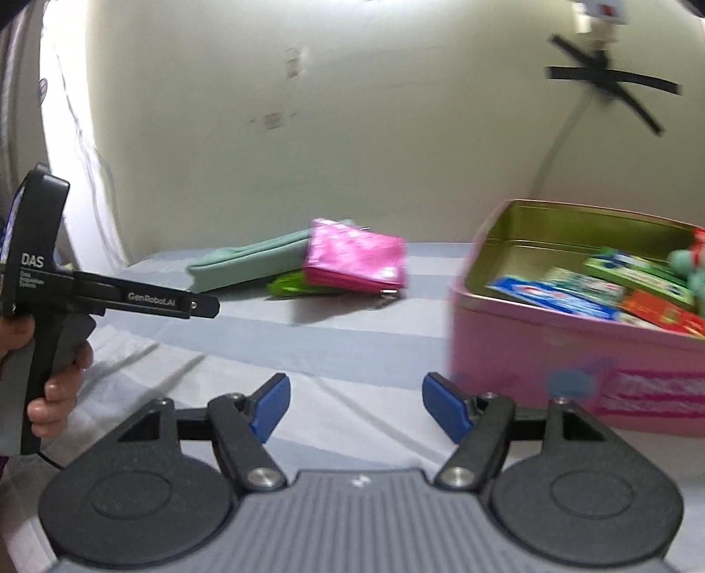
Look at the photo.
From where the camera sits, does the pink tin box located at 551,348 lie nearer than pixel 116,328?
yes
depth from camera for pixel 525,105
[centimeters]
Approximately 33.0 cm.
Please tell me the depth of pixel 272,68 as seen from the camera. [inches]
Approximately 15.7 in.
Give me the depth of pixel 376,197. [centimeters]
The depth is 46.1 cm.
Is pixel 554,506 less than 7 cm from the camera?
yes
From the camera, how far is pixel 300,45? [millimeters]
That's 370 mm.
